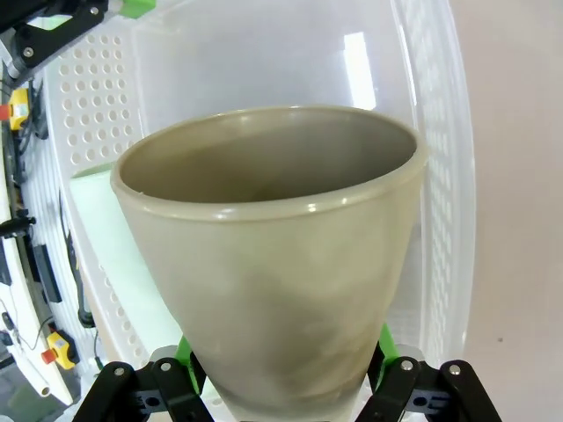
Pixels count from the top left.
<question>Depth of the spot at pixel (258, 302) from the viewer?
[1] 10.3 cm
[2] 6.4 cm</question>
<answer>2</answer>
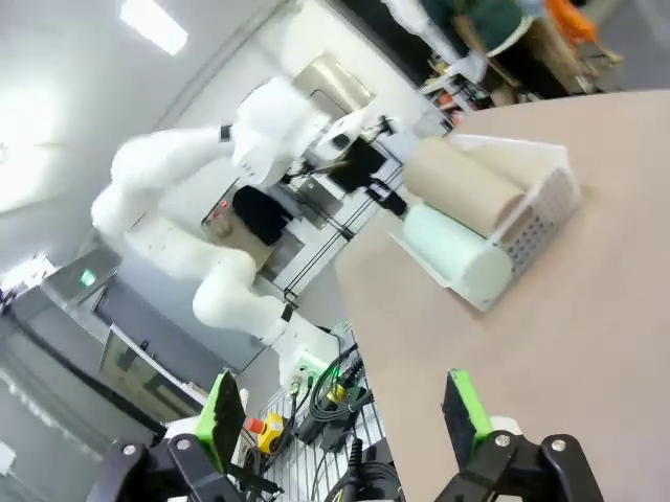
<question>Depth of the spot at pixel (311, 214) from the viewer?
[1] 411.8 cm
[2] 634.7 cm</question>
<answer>1</answer>
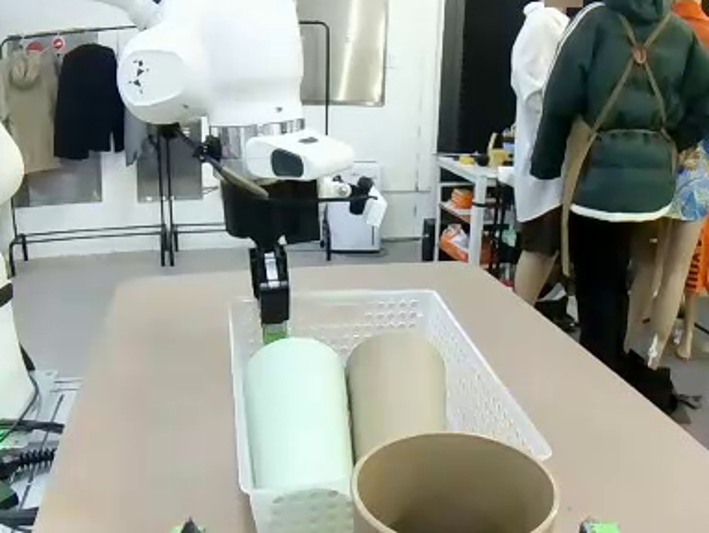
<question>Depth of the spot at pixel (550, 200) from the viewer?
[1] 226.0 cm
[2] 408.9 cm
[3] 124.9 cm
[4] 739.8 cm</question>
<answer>1</answer>
